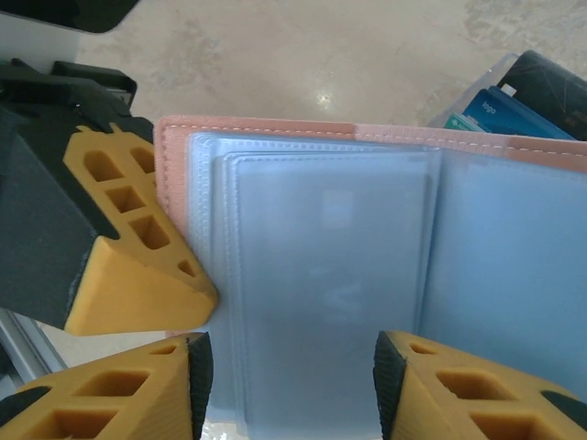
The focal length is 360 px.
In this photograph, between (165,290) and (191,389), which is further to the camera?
(165,290)

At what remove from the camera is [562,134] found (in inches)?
10.24

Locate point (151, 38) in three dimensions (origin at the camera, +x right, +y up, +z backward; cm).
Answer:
(-18.9, 24.3, -48.5)

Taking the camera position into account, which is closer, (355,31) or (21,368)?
(21,368)

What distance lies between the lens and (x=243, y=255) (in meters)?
0.10

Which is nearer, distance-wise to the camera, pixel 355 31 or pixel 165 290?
pixel 165 290

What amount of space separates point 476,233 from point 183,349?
0.08m

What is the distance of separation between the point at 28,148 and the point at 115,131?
3.0 cm

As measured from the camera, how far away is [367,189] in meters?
0.10

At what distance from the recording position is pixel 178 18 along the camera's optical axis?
49.1cm

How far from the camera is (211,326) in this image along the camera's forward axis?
113 millimetres

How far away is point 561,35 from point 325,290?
0.43 m

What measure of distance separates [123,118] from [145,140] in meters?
0.01

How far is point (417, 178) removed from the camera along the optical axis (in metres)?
0.10

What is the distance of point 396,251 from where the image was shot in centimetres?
10.4

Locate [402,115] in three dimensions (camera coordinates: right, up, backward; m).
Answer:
(0.112, 0.103, -0.364)

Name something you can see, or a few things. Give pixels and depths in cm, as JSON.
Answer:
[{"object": "table", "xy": [321, 55], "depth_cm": 41.6}, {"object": "card holder", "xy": [321, 265], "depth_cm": 10.3}]

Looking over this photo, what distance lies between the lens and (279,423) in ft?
0.39
